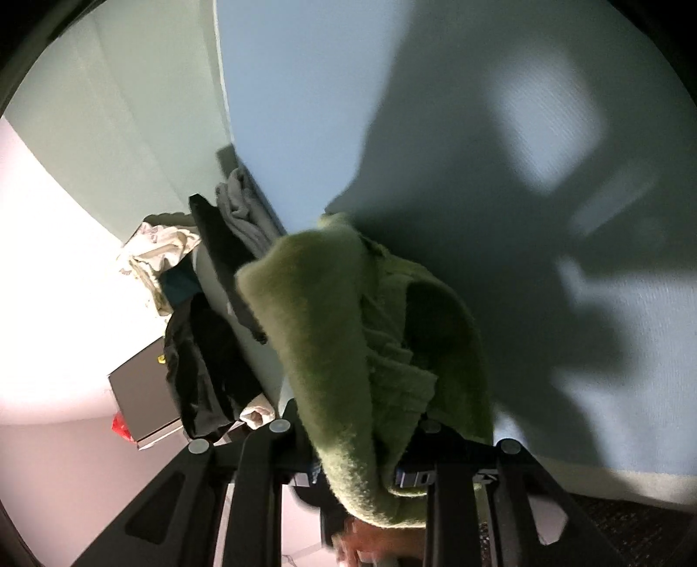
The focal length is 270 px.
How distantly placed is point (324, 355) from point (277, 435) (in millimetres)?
38

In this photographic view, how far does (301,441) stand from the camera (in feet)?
0.260

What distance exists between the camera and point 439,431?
78 millimetres

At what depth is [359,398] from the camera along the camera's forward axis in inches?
2.63

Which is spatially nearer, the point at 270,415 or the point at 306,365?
the point at 306,365

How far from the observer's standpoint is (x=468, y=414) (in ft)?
0.329

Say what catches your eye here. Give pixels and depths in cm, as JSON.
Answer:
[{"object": "grey box", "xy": [144, 393], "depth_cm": 100.9}]

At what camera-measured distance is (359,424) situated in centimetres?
6.6

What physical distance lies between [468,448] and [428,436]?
1.4 cm

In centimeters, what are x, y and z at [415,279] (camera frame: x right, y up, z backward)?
(2.5, 0.7, -9.7)

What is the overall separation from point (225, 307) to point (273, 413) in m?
0.262

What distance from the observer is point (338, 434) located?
63 millimetres

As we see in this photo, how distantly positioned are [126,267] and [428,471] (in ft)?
2.487

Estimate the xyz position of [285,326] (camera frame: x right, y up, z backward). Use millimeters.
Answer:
(-15, -6, -62)

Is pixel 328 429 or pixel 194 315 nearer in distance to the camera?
pixel 328 429

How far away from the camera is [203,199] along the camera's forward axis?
0.407 m

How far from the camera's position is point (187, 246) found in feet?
1.812

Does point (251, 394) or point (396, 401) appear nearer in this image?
point (396, 401)
